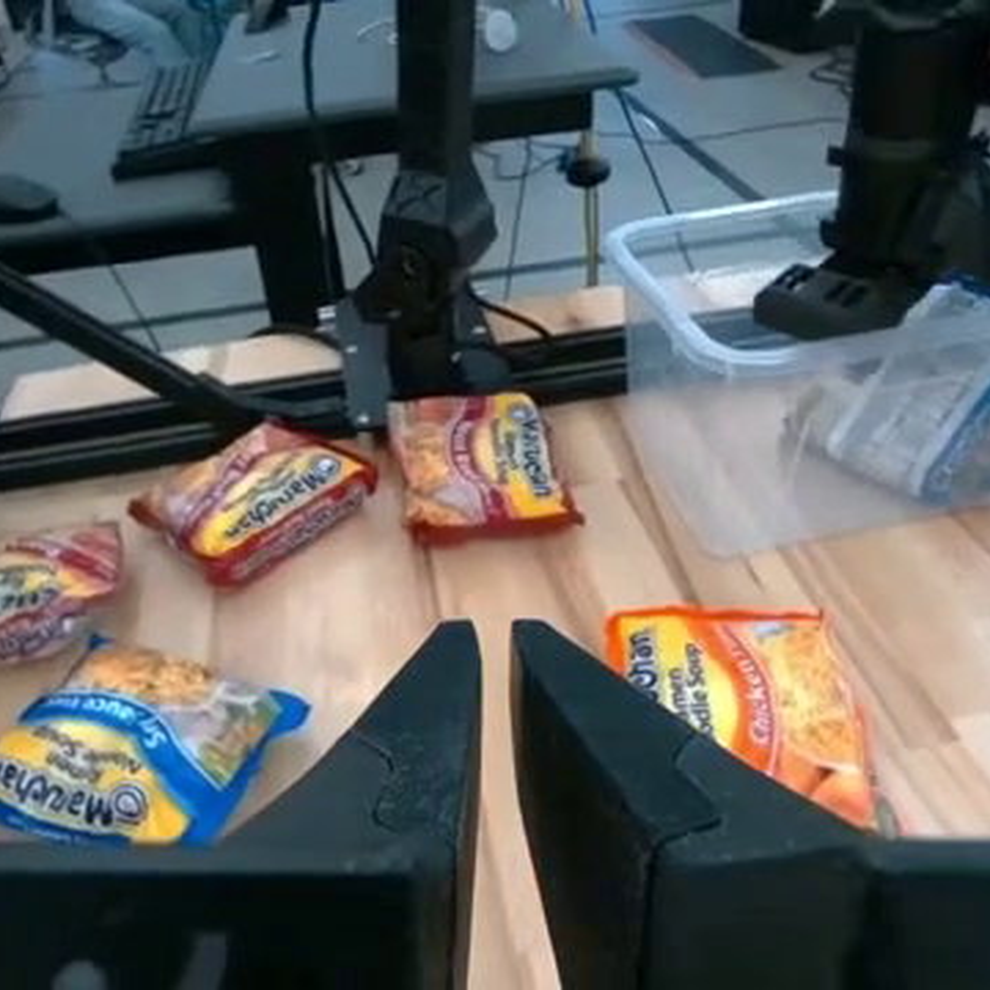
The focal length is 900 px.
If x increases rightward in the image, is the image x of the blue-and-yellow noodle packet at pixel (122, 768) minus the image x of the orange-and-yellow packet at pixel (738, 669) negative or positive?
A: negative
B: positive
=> A
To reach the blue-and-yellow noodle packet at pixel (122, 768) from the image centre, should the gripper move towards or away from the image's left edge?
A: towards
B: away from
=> A
